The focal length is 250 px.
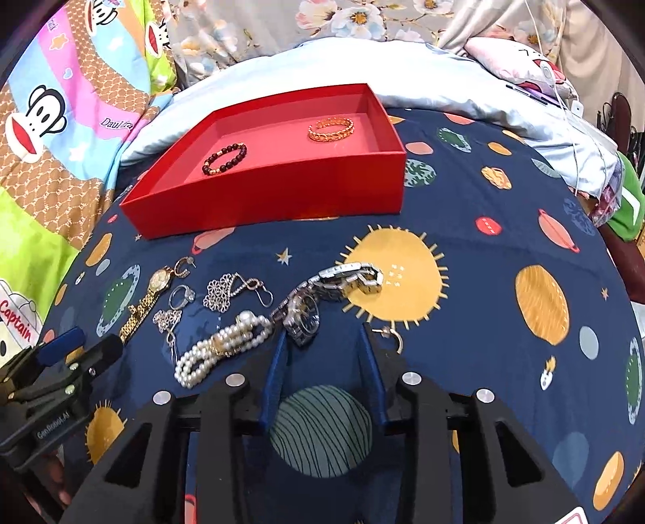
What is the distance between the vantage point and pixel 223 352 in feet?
0.40

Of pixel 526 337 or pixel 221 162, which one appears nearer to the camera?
pixel 526 337

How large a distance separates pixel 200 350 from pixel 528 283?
0.681 ft

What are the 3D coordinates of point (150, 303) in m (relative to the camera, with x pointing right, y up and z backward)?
(-0.133, -0.024, -0.157)

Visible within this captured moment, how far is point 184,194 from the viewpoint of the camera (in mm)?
158

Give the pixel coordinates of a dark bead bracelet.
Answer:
[225,158]

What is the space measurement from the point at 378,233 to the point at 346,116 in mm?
237

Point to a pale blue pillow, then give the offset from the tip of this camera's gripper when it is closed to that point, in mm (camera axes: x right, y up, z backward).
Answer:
(444, 89), offset (200, 341, -170)

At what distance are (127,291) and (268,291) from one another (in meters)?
0.14

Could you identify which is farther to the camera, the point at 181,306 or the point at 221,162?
the point at 221,162

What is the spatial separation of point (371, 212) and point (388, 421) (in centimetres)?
13.8

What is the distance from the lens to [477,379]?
0.10 m

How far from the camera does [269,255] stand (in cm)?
16.5

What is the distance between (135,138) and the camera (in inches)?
15.44

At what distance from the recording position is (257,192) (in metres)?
0.16

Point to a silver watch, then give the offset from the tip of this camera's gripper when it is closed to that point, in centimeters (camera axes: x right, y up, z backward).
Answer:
(308, 316), offset (-0.9, 1.3, 0.1)

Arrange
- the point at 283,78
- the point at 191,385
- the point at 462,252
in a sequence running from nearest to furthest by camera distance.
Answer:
the point at 191,385
the point at 462,252
the point at 283,78

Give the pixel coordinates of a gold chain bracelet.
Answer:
(331, 128)

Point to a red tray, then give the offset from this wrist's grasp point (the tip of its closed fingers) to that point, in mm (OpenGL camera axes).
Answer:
(282, 194), offset (-29, 88, -31)

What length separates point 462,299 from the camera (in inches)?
5.02

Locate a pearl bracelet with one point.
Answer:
(222, 347)

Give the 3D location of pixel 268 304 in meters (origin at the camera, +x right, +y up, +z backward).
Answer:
(-0.032, -0.020, -0.144)

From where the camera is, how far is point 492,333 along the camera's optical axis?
4.43 inches
